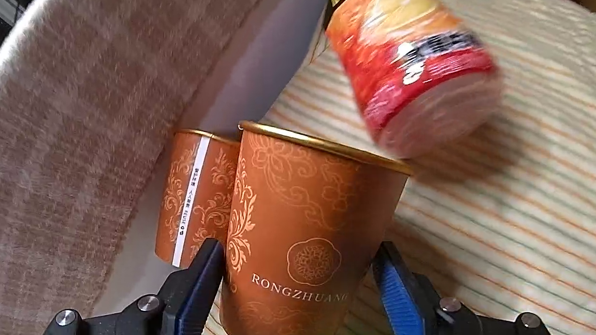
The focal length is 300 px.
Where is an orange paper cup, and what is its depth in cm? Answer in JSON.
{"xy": [313, 205], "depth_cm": 8.3}
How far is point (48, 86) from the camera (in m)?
0.117
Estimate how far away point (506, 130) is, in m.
0.157
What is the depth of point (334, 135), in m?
0.212
